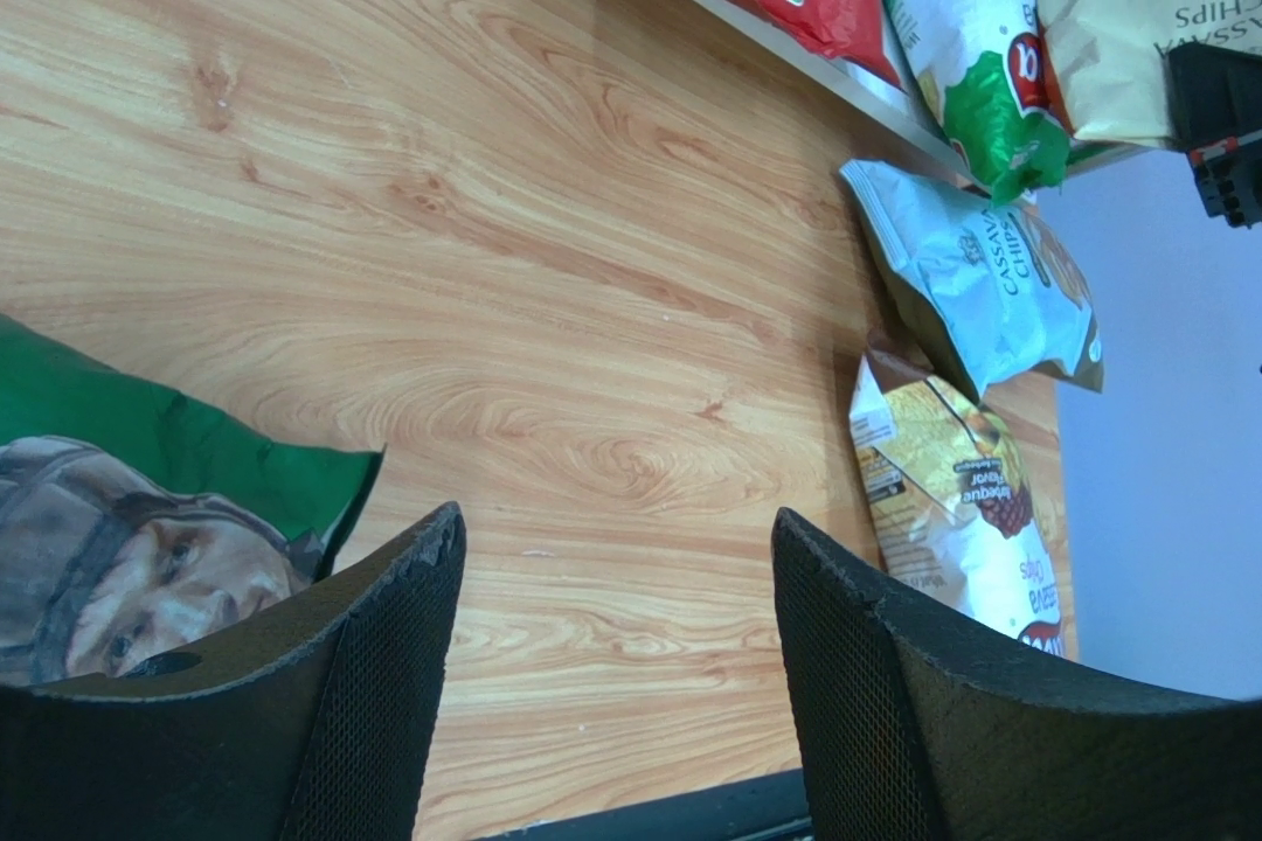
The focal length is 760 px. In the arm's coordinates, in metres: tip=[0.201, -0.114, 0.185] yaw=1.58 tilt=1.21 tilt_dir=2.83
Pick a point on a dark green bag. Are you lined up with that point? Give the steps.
Dark green bag: pixel (21, 456)
Going straight down, the gripper lands at: (317, 554)
Error right in the image ≈ -0.094 m
Error up in the image ≈ 0.018 m
Image right, in the arm's axes = (cos(yaw), sin(yaw)) = (cos(1.58), sin(1.58)) = (-0.009, 1.000)
Image up, in the arm's axes = (-sin(yaw), cos(yaw)) = (-1.000, -0.009)
Move = error right · image right + error up · image up = -0.094 · (-0.009, 1.000) + 0.018 · (-1.000, -0.009) = (-0.017, -0.094) m
Target = tip + move = (0.201, -0.114) + (-0.017, -0.094) = (0.184, -0.208) m
Distance to move = √((-0.017)² + (-0.094)²) = 0.096 m
Lined up (within 0.02 m)? 0.096 ≥ 0.02, so no
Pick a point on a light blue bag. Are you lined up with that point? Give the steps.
Light blue bag: pixel (970, 279)
Going straight down, the gripper lands at: (317, 554)
Error right in the image ≈ 0.381 m
Error up in the image ≈ 0.193 m
Image right, in the arm's axes = (cos(yaw), sin(yaw)) = (cos(1.58), sin(1.58)) = (-0.009, 1.000)
Image up, in the arm's axes = (-sin(yaw), cos(yaw)) = (-1.000, -0.009)
Move = error right · image right + error up · image up = 0.381 · (-0.009, 1.000) + 0.193 · (-1.000, -0.009) = (-0.196, 0.379) m
Target = tip + move = (0.201, -0.114) + (-0.196, 0.379) = (0.005, 0.265) m
Distance to move = √((-0.196)² + 0.379²) = 0.427 m
Lined up (within 0.02 m)? 0.427 ≥ 0.02, so no
